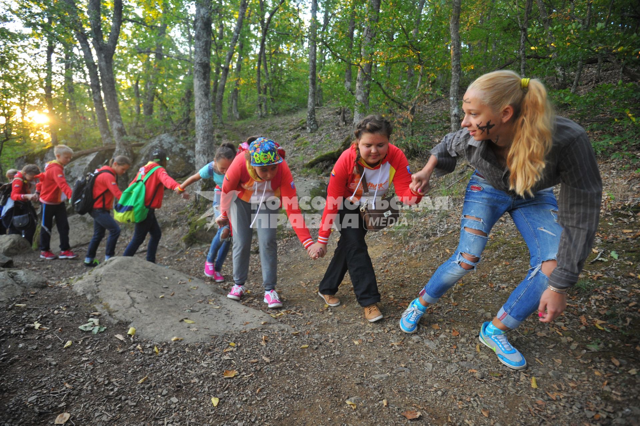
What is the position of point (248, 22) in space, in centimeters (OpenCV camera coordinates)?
(-317, -843, 1486)

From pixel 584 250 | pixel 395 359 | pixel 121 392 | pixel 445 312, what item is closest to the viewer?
pixel 584 250

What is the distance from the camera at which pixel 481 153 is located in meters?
2.37

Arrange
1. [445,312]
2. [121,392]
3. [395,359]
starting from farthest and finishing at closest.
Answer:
1. [445,312]
2. [395,359]
3. [121,392]

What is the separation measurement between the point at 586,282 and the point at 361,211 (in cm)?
222

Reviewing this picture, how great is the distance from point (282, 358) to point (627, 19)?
7.65 meters

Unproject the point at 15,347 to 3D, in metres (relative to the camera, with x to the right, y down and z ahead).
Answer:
(-2.42, 1.07, 2.66)

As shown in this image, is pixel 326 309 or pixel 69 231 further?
pixel 69 231

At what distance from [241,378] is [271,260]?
64.9 inches

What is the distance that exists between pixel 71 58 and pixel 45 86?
1.57 metres

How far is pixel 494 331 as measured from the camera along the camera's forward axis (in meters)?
2.69

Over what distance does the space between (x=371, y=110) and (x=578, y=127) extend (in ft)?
20.4

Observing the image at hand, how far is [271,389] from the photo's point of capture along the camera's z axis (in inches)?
97.5

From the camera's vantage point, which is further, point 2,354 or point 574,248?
point 2,354

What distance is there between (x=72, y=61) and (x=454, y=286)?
1492 centimetres

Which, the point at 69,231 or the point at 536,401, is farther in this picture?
the point at 69,231

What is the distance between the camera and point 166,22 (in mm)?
14023

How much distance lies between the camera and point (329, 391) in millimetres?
2477

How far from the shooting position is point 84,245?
8.99 metres

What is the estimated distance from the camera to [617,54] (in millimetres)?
4789

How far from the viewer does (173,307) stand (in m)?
3.59

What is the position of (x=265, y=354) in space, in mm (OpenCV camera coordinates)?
(-468, 1224, 2893)

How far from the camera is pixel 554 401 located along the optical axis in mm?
2215
